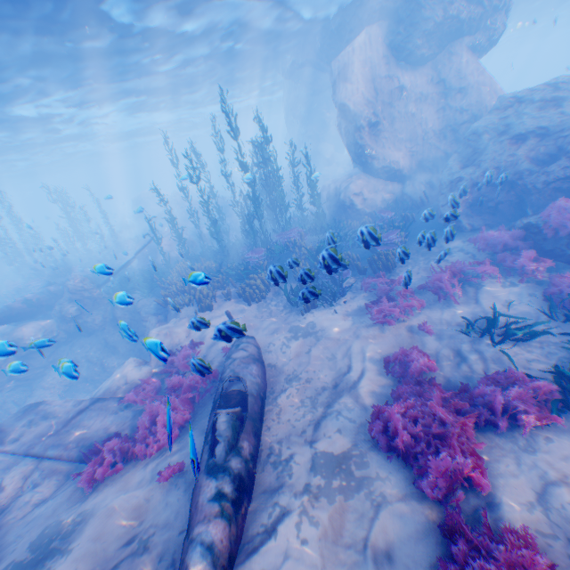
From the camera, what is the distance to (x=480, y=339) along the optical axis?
7.58 meters

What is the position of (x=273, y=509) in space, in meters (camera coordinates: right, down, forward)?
(-0.18, 3.57, 4.52)

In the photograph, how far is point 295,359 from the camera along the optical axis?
28.6ft

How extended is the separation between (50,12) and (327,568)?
19.1 m

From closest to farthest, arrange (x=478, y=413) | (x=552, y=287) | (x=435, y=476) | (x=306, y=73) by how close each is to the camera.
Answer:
(x=435, y=476)
(x=478, y=413)
(x=552, y=287)
(x=306, y=73)

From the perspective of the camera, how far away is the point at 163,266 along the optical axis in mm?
20703

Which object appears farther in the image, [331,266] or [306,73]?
[306,73]

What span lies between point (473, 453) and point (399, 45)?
66.0ft

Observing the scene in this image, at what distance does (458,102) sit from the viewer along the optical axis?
52.1ft

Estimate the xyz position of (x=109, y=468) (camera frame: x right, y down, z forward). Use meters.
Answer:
(-3.84, 4.03, 6.25)

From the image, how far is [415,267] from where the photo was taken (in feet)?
36.7

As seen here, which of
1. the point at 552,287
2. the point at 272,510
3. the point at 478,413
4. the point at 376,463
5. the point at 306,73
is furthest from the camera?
the point at 306,73

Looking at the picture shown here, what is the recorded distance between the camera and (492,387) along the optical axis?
5.54 m

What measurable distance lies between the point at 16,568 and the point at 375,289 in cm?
1107

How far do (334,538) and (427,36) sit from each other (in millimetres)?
21468

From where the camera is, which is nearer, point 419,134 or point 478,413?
point 478,413

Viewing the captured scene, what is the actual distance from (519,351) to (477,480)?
4.16 meters

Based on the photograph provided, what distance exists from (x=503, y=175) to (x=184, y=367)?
12622mm

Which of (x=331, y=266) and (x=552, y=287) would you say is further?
(x=552, y=287)

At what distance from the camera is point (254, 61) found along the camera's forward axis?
2312 cm

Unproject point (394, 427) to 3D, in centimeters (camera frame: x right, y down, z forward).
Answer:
(201, 261, 520)

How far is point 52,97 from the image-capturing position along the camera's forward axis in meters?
19.4

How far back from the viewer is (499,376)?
19.7 feet
